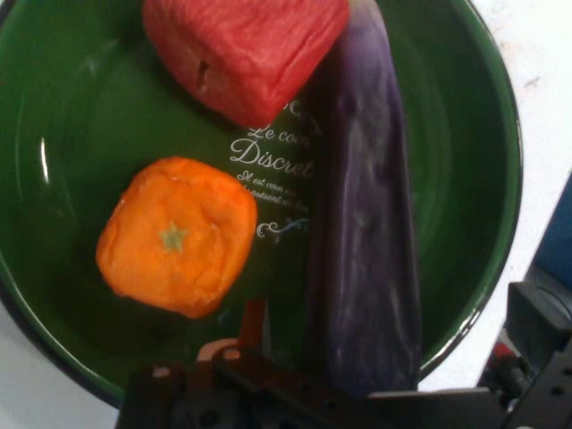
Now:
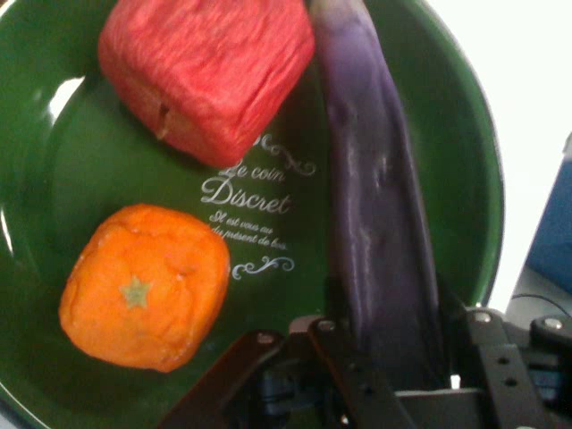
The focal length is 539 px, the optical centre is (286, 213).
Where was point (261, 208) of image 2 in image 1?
[287, 170]
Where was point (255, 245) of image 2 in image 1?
[279, 205]
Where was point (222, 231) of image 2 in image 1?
[249, 190]
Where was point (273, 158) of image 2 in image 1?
[300, 124]
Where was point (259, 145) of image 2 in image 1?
[288, 110]
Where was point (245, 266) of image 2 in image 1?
[269, 225]
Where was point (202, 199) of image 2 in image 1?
[231, 158]
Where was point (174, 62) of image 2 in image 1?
[220, 20]
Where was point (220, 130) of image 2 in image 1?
[259, 88]
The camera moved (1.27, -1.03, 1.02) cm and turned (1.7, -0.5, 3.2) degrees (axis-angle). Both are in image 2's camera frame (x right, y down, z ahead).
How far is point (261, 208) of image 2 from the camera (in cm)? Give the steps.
Match in image 1: (287, 170)
Lens distortion: small
Without the rotation = (287, 170) rotated by (-1.7, 0.5, -3.2) degrees = (290, 186)
Shift in x = 290 - 261 = 29 px
Pixels from centre = 290 - 286 = 4 px
Depth = (focal length × move right - pixels from centre × move ahead) / shift = (539 × 1.27 - 4 × 1.02) / 29 = (684.53 - 4.08) / 29 = 680.45 / 29 = 23.5 cm
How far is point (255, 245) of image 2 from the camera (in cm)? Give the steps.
Match in image 1: (279, 205)
Lens distortion: small
Without the rotation = (279, 205) rotated by (-1.7, 0.5, -3.2) degrees = (284, 221)
Shift in x = 284 - 255 = 29 px
Pixels from centre = 284 - 286 = -2 px
Depth = (focal length × move right - pixels from centre × move ahead) / shift = (539 × 1.27 - (-2) × 1.02) / 29 = (684.53 - (-2.04)) / 29 = 686.57 / 29 = 23.7 cm
